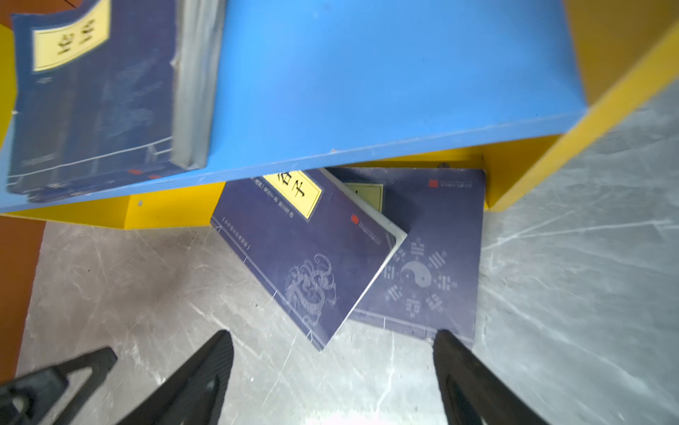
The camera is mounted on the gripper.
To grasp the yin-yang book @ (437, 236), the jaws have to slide right.
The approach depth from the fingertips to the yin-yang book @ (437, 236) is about 9.6 cm.
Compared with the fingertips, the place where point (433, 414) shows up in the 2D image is lower.
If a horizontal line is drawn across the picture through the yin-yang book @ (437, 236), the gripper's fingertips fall below it.
